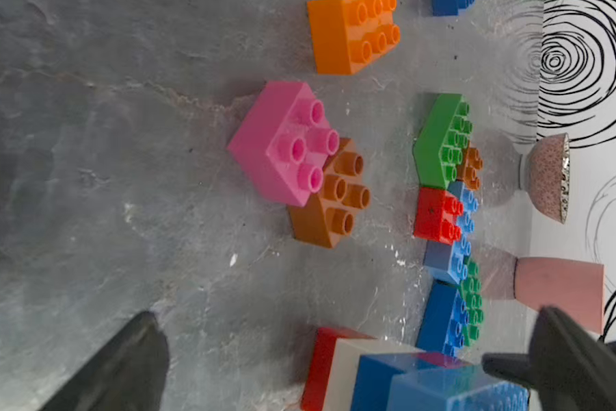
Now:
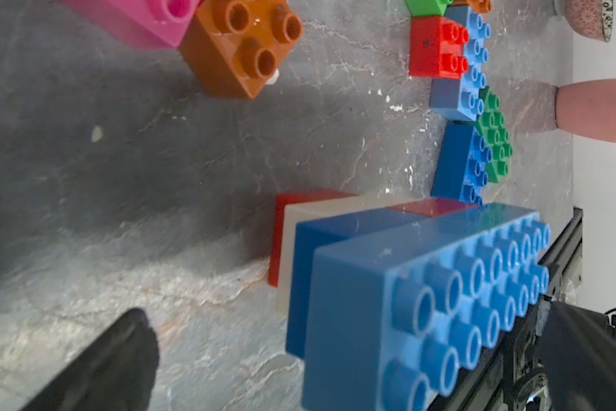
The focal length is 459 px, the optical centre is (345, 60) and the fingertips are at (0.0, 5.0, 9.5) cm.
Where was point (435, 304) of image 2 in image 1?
out of view
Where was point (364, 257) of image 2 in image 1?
[430, 386]
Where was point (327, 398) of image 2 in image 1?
out of view
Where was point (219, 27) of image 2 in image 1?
[326, 194]
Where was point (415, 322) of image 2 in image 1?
out of view
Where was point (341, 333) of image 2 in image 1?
out of view
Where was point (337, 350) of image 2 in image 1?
out of view
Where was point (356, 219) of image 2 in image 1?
[400, 358]
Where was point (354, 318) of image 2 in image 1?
out of view
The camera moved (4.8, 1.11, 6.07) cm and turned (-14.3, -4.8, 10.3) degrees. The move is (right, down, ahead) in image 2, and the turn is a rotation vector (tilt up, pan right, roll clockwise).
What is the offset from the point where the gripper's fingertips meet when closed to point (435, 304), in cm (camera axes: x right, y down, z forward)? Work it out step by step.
In image 1: out of view, so can't triangulate
Estimated depth ≈ 10.4 cm
Right of the camera ≈ 2.0 cm
Down from the camera ≈ 5.2 cm
Offset = (right, down, depth) - fingertips = (2.0, 5.2, 10.4) - (0.0, 5.0, 9.5) = (2.0, 0.2, 0.9) cm
If I closed now, would that point be between the fingertips? maybe
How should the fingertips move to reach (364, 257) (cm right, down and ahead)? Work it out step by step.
In image 1: (430, 386)
Lens distortion: small
With the camera's turn undone = (430, 386) rotated by (14.3, 4.8, -10.3) degrees = (499, 222)
Parallax in x = 499 - 364 = 135 px
Pixels from centre = 499 - 345 = 154 px
Depth = (focal length * move right - pixels from centre * move ahead) / parallax = (459 * 4.8 - 154 * 6.07) / 135 = (2203.2 - 934.78) / 135 = 1268.42 / 135 = 9.4 cm
Right of the camera ≈ 0.4 cm
Down from the camera ≈ 3.7 cm
Offset = (right, down, depth) - fingertips = (0.4, 3.7, 9.4) - (0.0, 5.0, 9.5) = (0.4, -1.3, -0.1) cm
If I closed now, would that point be between the fingertips? maybe
